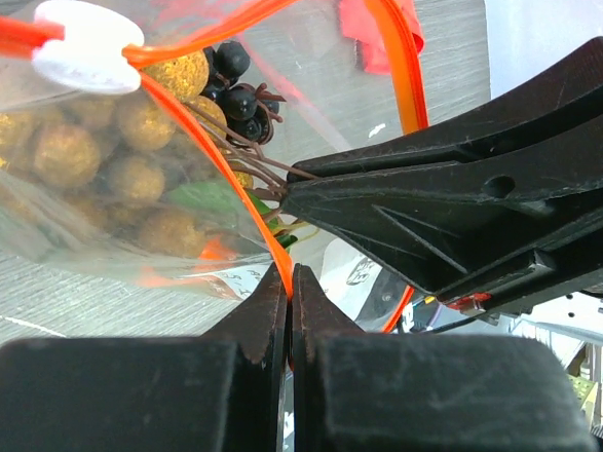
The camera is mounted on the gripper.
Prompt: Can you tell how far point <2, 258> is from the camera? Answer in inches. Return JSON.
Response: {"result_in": 10.3}

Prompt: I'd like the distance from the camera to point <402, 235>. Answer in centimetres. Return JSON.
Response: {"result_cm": 16.5}

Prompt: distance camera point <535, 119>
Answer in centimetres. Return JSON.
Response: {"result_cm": 13.3}

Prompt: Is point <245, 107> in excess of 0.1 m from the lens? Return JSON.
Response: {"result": true}

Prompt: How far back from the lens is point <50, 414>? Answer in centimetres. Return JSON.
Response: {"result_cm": 3.0}

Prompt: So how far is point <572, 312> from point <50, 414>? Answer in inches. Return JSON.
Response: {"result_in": 19.1}

